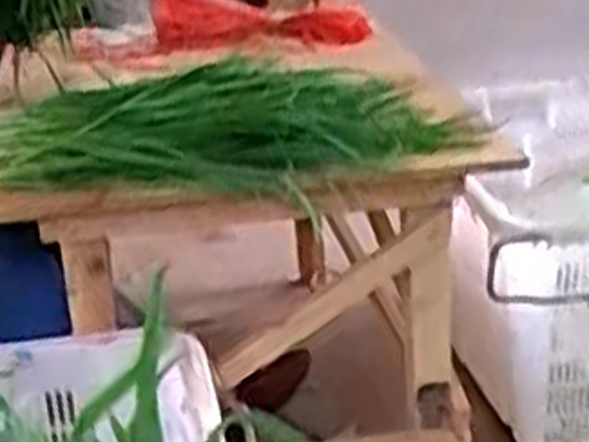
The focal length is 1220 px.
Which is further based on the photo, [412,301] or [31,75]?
[31,75]

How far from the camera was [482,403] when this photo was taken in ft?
5.901

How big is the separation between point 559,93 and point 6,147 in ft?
4.281

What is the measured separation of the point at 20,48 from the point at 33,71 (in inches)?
2.47

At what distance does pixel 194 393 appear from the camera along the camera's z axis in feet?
4.093

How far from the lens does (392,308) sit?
1.506m

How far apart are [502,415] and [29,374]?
0.769 meters

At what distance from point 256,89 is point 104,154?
267 mm

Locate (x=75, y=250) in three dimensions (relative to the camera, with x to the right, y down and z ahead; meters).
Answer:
(-0.247, 0.034, 1.374)

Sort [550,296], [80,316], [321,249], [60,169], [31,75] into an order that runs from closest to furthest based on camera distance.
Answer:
[60,169] → [80,316] → [550,296] → [31,75] → [321,249]

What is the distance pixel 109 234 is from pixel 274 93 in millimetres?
291

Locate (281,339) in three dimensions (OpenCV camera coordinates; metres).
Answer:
(-0.015, 0.137, 1.408)

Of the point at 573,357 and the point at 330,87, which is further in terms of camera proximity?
the point at 573,357

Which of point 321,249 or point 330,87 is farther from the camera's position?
point 321,249

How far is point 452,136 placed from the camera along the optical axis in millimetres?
1497

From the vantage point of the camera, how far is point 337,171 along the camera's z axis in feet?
4.604

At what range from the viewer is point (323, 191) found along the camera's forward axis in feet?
4.588

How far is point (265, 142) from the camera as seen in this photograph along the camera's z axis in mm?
1395

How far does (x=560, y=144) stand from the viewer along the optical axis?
7.915 feet

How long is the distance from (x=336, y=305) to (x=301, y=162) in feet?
0.556

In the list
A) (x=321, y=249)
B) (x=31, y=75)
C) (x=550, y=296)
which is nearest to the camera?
(x=550, y=296)

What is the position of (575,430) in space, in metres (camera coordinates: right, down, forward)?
(0.421, 0.313, 1.819)

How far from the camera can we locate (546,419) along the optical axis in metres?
1.792
